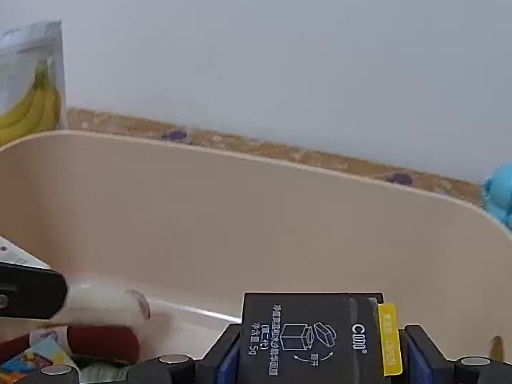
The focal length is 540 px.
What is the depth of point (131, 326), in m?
0.288
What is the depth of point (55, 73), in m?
0.424
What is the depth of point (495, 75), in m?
0.499
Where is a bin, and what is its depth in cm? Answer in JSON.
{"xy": [261, 212], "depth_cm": 30.5}
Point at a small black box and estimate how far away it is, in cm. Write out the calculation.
Location: (315, 367)
Edges: (238, 367), (383, 367)
Size in the image = 383 - 238 = 145 px
Actual size ≈ 3.3 cm
Depth = focal length × actual size / size in the image = 540 × 3.3 / 145 = 12.3 cm
